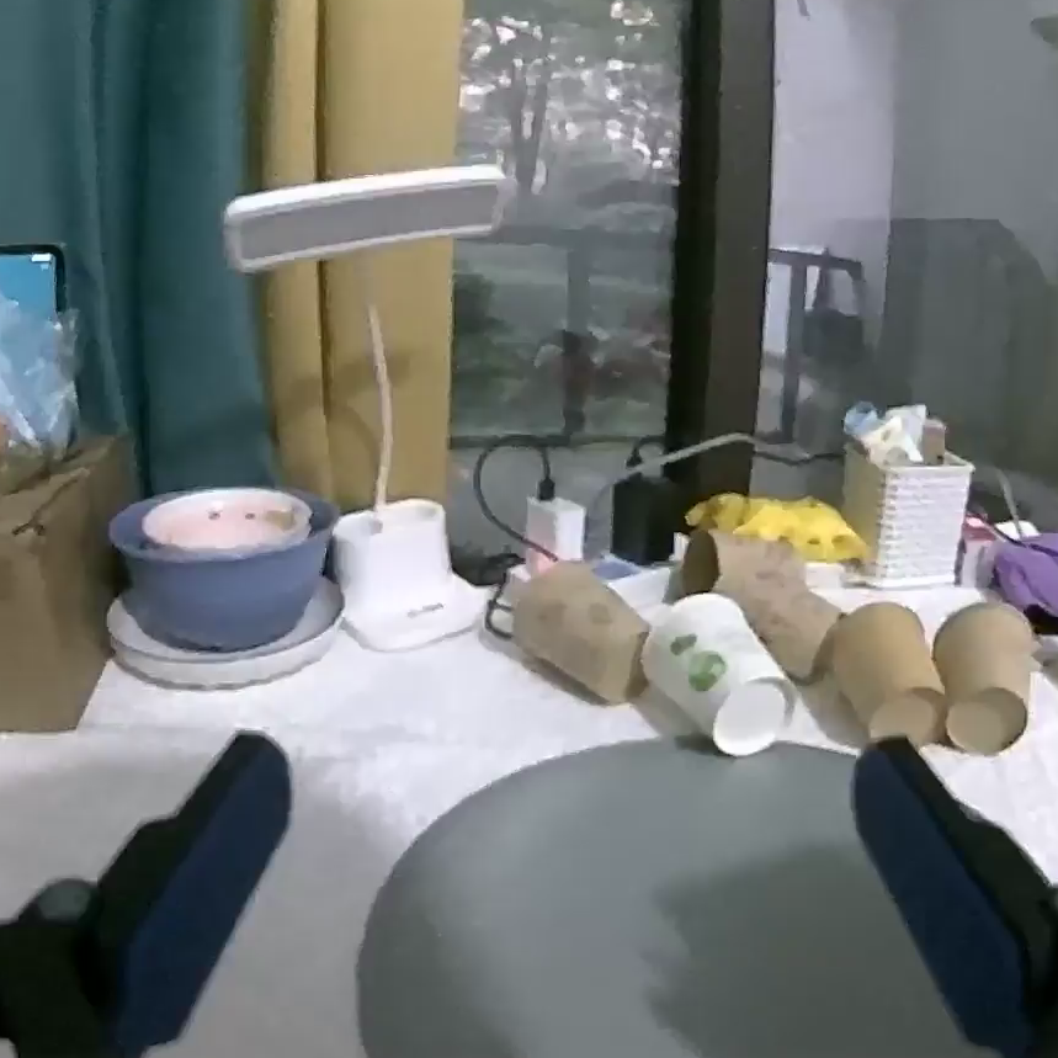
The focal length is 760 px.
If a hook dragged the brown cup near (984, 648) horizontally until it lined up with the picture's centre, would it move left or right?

left

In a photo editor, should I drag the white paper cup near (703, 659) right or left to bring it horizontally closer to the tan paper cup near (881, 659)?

right

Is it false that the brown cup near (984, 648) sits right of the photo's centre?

no

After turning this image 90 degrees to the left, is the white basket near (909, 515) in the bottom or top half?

top

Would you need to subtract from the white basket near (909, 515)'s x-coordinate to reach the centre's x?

yes

